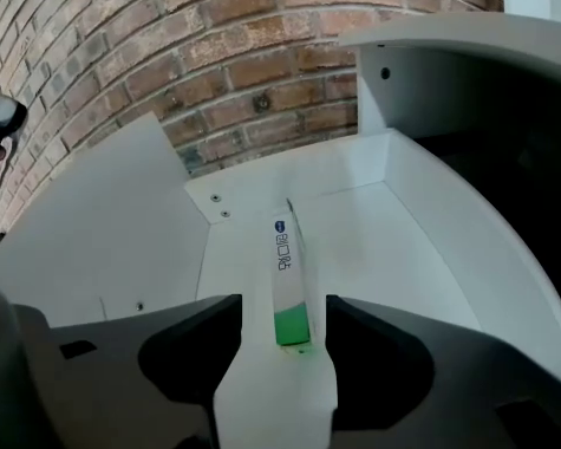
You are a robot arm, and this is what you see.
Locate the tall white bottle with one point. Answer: The camera can't see the tall white bottle from here.
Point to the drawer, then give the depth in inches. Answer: <376, 226>, 8 inches
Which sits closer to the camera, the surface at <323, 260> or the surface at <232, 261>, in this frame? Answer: The surface at <323, 260> is closer.
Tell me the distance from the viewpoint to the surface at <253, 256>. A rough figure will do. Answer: The depth is 9 inches.
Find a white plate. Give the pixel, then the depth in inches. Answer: I can't find the white plate in this picture.
